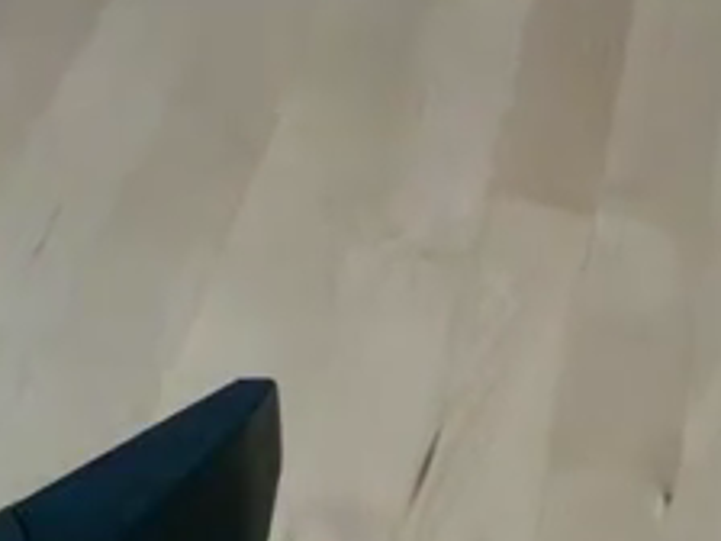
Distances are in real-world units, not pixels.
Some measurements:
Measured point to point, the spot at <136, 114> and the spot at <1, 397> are 13.3 cm apart.
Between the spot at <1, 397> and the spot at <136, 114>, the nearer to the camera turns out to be the spot at <1, 397>.
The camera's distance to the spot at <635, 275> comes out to 41.7 cm.
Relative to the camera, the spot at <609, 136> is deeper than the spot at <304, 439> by 7.5 cm.
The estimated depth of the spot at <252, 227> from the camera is 42.3 cm.
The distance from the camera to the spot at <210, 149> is 44.3 cm.
